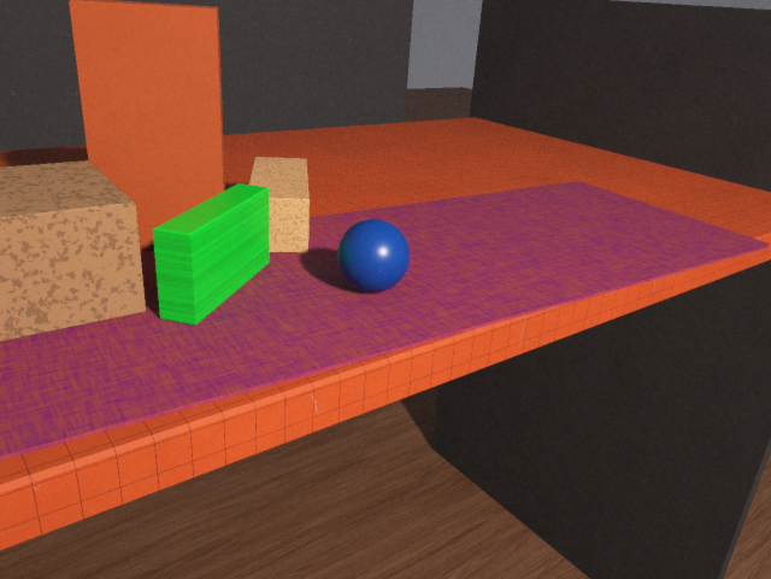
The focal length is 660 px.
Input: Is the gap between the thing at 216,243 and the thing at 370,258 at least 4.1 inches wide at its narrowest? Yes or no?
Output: No.
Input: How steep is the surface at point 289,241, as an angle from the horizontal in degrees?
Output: 90
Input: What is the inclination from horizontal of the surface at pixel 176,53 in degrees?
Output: 90
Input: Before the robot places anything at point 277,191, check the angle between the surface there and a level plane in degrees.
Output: 0
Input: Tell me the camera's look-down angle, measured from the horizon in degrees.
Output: 24
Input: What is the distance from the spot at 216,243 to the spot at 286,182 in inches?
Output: 4.9
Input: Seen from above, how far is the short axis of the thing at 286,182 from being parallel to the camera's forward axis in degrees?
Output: 83
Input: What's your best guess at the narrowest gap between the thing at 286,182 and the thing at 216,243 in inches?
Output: 0.5
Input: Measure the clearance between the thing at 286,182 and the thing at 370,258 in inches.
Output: 1.8
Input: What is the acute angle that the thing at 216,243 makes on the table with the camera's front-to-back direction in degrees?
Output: 13
